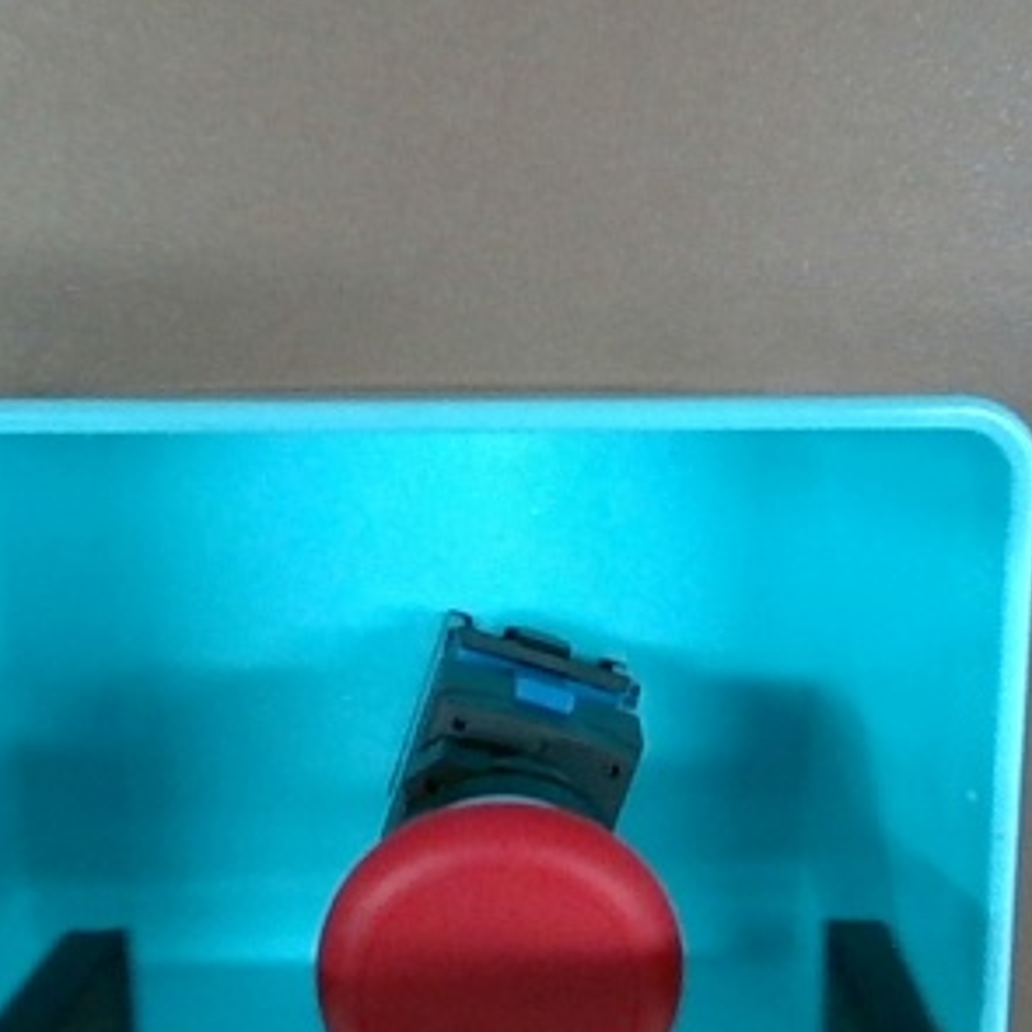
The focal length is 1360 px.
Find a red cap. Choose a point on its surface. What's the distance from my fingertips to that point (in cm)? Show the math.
Where the fingertips would meet: pixel (482, 972), depth ≈ 16.4 cm
Red cap: pixel (498, 967), depth ≈ 13.9 cm
Forward = object depth - fingertip depth = 13.9 - 16.4 = -2.5 cm
Right of the fingertips ≈ 0.3 cm
Down from the fingertips ≈ -1.0 cm
Total distance = sqrt(forward^2 + right^2 + down^2) = sqrt((-2.5)^2 + 0.3^2 + (-1.0)^2) = 2.7 cm
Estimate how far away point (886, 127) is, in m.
0.203
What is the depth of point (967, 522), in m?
0.153
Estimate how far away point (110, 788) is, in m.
0.214
